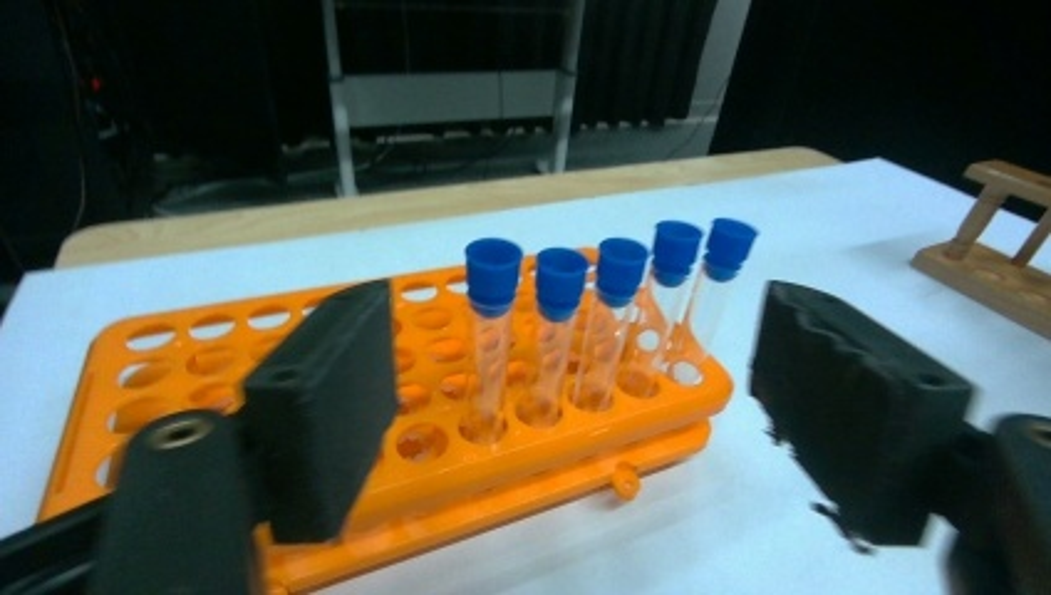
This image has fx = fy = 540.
1. gripper aperture needed for the blue screw cap at pixel (623, 254)? Report lengths in inches.
0.5 inches.
2. how long the blue screw cap at pixel (623, 254) is?
(A) 0.1 inches
(B) 0.9 inches
(C) 0.2 inches
(D) 0.5 inches
(B) 0.9 inches
3. Depth reading at the blue screw cap at pixel (623, 254)?
(A) 1.8 inches
(B) 7.0 inches
(C) 13.9 inches
(D) 3.5 inches
(B) 7.0 inches
